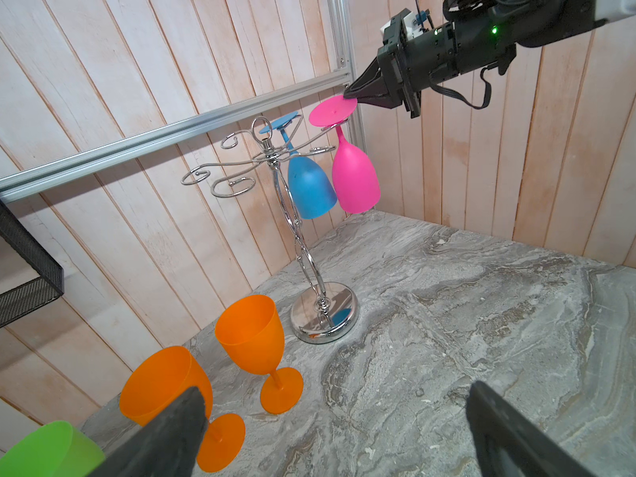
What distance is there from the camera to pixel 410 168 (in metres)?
0.78

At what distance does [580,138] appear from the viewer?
0.48 metres

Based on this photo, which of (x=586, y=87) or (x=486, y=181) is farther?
(x=486, y=181)

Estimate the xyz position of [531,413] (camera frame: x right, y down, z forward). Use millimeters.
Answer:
(280, 215, 326)

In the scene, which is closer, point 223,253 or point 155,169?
point 155,169

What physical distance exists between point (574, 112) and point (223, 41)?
70.0 centimetres

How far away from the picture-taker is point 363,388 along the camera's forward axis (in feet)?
1.36

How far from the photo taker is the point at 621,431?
0.940 feet

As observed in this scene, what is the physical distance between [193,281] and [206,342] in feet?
0.43

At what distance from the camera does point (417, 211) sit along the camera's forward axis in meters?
0.83

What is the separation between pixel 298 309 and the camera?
570mm

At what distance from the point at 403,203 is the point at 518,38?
2.027 ft

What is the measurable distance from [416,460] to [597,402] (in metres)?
0.24

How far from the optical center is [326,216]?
2.806 ft

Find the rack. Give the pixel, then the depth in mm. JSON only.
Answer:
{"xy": [324, 316], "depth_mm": 528}

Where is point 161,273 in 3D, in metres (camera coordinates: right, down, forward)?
(-0.327, 0.070, 0.583)

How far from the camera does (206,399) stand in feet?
1.13

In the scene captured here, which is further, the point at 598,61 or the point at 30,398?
the point at 30,398
